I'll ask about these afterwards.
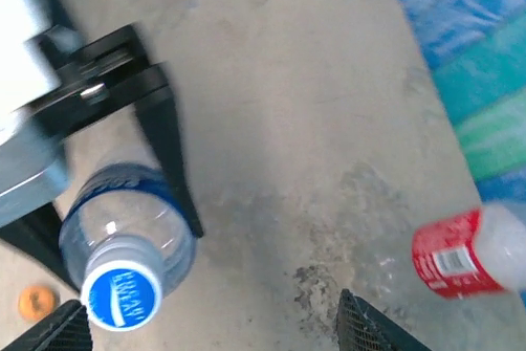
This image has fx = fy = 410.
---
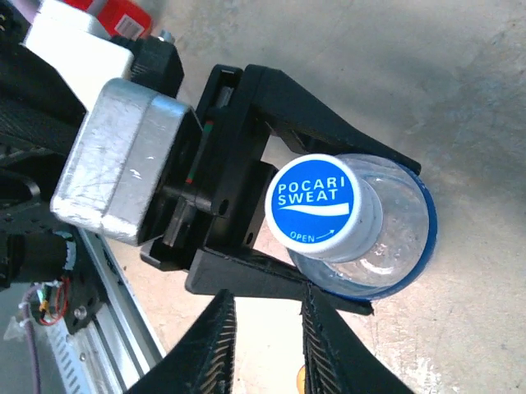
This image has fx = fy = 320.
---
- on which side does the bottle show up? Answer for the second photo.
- right
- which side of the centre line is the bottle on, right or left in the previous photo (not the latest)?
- left
